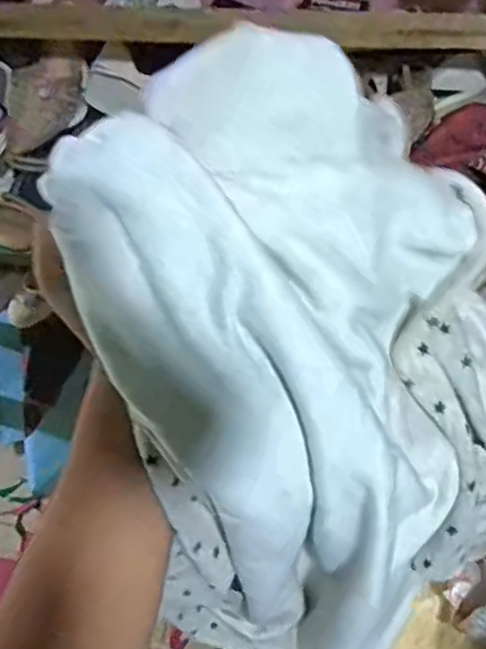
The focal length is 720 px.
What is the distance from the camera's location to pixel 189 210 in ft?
0.78

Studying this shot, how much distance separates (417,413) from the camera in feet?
1.20

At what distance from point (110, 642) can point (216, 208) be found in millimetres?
238

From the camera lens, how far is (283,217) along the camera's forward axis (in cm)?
24.8

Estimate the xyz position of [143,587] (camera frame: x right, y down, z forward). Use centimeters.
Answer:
(-4.9, 13.3, 36.4)

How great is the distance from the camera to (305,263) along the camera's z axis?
259 millimetres

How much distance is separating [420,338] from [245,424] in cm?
12.7

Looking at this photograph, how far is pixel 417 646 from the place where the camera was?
62.4 centimetres

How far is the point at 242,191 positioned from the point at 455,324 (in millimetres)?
212

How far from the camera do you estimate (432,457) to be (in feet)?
1.22

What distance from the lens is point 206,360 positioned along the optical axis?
0.863ft

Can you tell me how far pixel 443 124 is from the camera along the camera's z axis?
0.84 meters

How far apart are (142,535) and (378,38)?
0.64 metres

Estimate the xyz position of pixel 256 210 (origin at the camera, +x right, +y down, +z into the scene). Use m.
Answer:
(0.005, -0.038, 0.244)

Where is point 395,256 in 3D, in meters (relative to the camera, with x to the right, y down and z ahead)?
(0.065, -0.028, 0.301)

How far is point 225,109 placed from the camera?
0.837ft
